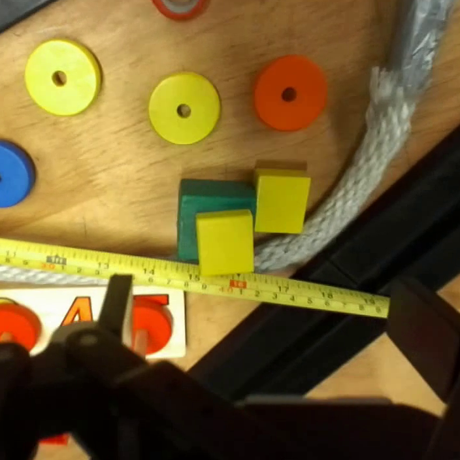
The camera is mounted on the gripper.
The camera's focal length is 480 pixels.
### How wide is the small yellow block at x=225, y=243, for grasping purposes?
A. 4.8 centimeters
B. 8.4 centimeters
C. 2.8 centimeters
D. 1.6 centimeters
C

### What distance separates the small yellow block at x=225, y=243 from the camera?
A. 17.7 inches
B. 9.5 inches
B

